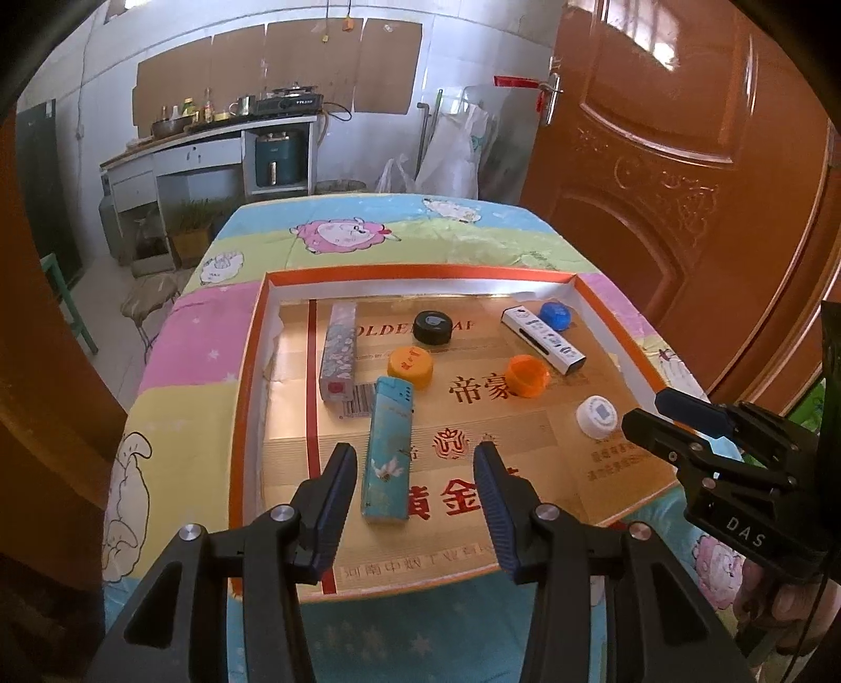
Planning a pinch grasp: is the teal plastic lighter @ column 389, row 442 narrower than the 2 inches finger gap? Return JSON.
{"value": true}

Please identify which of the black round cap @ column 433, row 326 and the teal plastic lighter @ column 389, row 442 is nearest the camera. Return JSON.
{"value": "teal plastic lighter"}

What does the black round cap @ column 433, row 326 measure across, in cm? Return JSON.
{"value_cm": 2.9}

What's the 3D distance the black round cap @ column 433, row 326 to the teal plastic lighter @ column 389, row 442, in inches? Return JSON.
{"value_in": 4.1}

